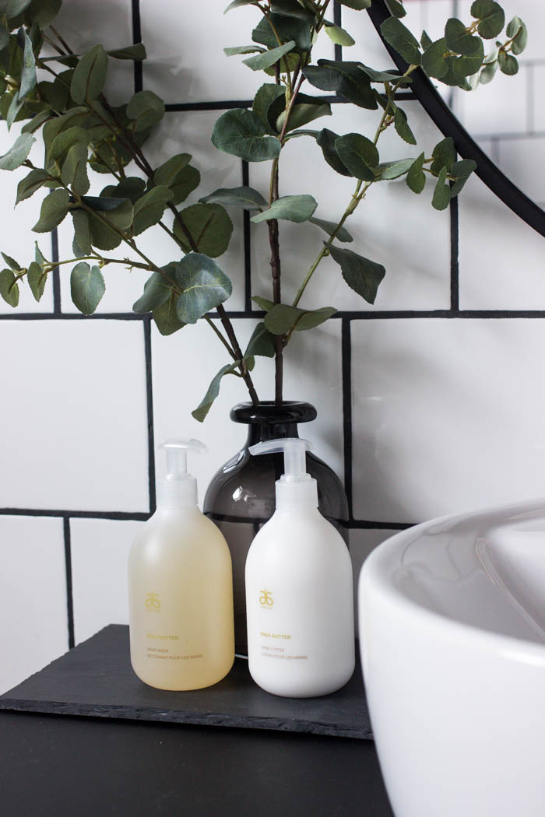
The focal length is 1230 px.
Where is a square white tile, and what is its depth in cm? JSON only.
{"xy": [369, 226], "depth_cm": 92.9}
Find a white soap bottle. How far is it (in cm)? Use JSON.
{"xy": [297, 590], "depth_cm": 81.6}
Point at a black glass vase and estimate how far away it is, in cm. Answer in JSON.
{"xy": [256, 490], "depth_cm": 88.2}
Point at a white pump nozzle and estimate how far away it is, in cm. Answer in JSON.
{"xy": [293, 471], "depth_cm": 83.2}
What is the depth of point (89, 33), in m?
0.97
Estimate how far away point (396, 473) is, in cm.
94.0
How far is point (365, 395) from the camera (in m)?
0.94
